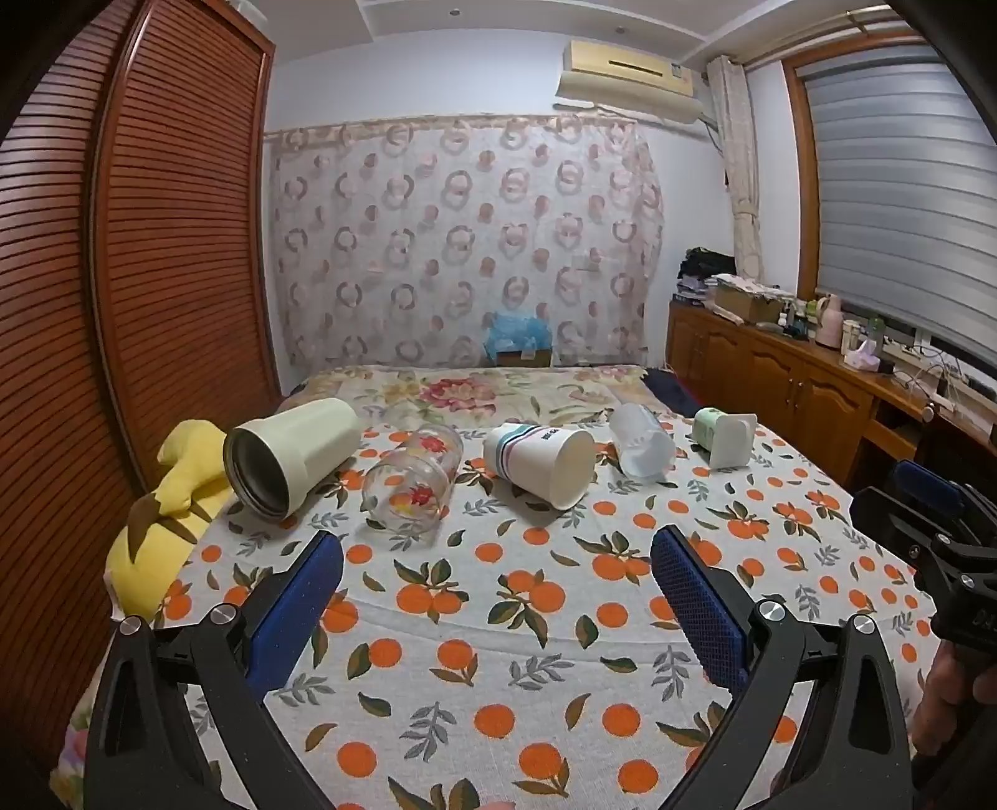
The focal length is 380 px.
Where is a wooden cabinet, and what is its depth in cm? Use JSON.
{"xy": [778, 373], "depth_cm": 132.1}
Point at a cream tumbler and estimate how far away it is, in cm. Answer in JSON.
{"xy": [289, 454], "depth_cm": 28.4}
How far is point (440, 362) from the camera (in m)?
2.265
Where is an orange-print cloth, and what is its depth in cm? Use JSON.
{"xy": [498, 623], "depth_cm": 22.1}
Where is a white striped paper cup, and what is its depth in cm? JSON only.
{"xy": [542, 461], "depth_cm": 30.6}
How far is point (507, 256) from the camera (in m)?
2.047
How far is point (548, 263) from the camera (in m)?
2.077
